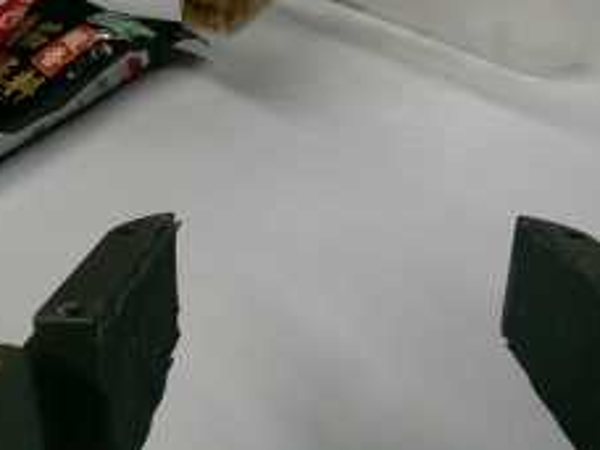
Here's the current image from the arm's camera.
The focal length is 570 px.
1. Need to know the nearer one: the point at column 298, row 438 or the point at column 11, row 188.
the point at column 298, row 438
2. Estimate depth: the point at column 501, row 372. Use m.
approximately 0.155m
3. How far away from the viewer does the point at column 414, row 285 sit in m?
approximately 0.181m
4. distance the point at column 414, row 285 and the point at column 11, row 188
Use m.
approximately 0.189m
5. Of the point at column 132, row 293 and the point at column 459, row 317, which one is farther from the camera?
the point at column 459, row 317
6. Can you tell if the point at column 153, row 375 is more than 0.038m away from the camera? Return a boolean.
true
